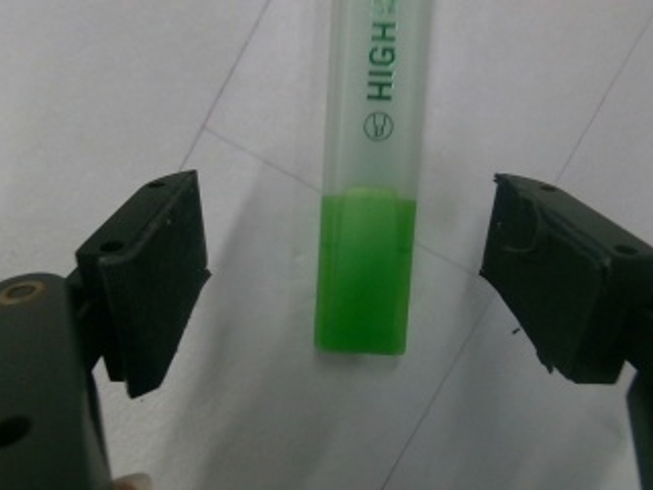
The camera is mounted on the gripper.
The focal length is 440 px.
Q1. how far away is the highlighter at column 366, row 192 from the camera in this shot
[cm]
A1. 10.8 cm or so.

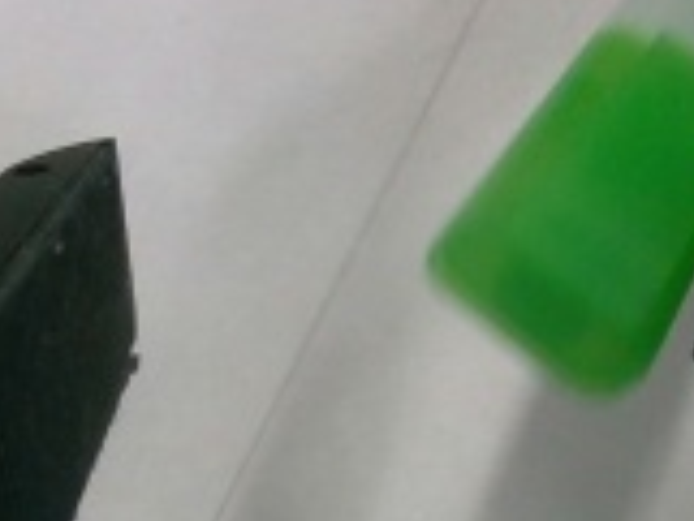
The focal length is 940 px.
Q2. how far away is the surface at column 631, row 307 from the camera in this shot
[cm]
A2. 10.0 cm or so.

